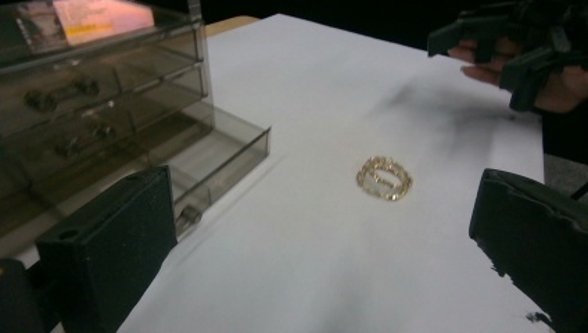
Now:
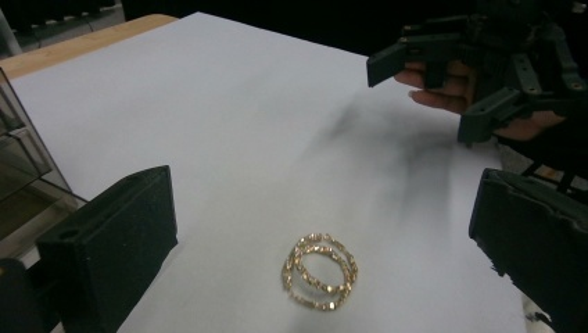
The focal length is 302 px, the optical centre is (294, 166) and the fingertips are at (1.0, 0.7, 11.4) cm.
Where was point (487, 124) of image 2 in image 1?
[524, 75]
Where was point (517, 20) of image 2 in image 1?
[557, 2]
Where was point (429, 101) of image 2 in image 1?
[478, 75]
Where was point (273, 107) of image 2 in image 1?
[344, 81]
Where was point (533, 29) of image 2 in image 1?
[569, 7]
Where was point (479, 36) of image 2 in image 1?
[524, 14]
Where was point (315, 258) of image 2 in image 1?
[382, 171]
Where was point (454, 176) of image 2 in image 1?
[497, 139]
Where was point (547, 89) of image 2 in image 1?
[576, 49]
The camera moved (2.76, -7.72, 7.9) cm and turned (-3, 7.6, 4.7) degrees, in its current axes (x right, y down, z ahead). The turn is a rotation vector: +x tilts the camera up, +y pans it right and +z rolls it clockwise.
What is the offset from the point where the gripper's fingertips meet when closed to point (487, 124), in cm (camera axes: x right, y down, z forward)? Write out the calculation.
Same point in image 1: (524, 75)
Lens distortion: small
Corrected for the turn = (524, 75) rotated by (3, -7.6, -4.7) degrees = (462, 50)
Parallax in y = 50 - 124 = -74 px
Pixels from centre = 50 - 166 = -116 px
Depth = (focal length * move down - pixels from centre * move ahead) / parallax = (302 * (-7.72) - (-116) * 7.9) / (-74) = (-2331.44 - (-916.4)) / (-74) = -1415.04 / (-74) = 19.1 cm
Right of the camera ~ 12.4 cm
Down from the camera ~ -2.7 cm
From the fingertips = (right, down, depth) - fingertips = (12.4, -2.7, 19.1) - (1.0, 0.7, 11.4) = (11.4, -3.4, 7.7) cm
If I closed now, would that point be between the fingertips? no
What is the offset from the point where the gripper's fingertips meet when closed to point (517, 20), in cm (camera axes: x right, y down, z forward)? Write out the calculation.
Same point in image 1: (557, 2)
Lens distortion: small
Corrected for the turn = (557, 2) rotated by (3, -7.6, -4.7) degrees = (487, -20)
Parallax in y = -20 - 20 = -40 px
Pixels from centre = -20 - 166 = -186 px
Depth = (focal length * move down - pixels from centre * move ahead) / parallax = (302 * (-7.72) - (-186) * 7.9) / (-40) = (-2331.44 - (-1469.4)) / (-40) = -862.04 / (-40) = 21.6 cm
Right of the camera ~ 16.2 cm
Down from the camera ~ -10.6 cm
From the fingertips = (right, down, depth) - fingertips = (16.2, -10.6, 21.6) - (1.0, 0.7, 11.4) = (15.2, -11.3, 10.2) cm
If I closed now, would that point be between the fingertips? no
